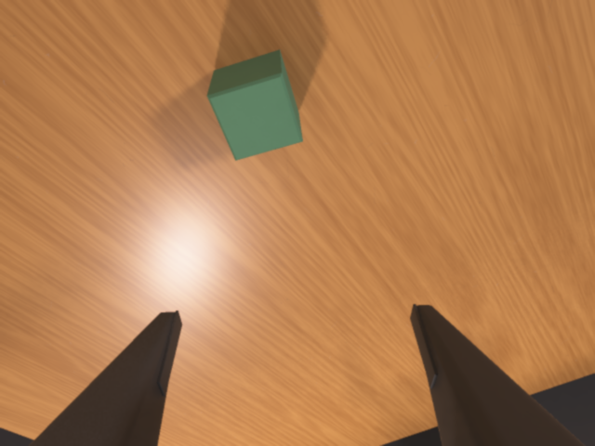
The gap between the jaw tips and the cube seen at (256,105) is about 115 mm.
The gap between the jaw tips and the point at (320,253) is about 194 mm.
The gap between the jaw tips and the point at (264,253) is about 192 mm.
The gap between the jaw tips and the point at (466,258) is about 243 mm.
